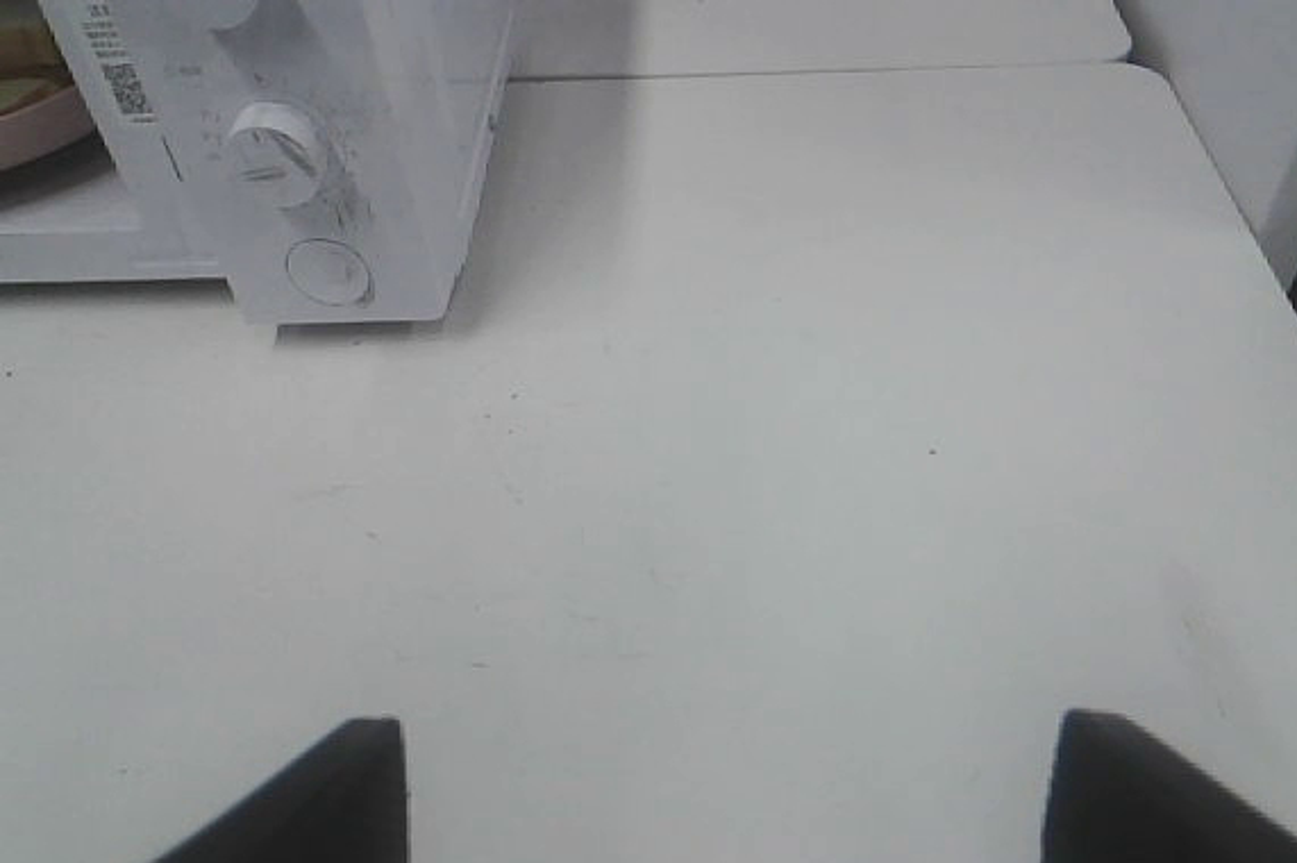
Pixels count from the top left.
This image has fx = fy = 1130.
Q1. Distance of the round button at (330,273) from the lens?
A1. 19.8 inches.

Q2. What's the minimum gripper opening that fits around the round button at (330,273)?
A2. 1.4 inches.

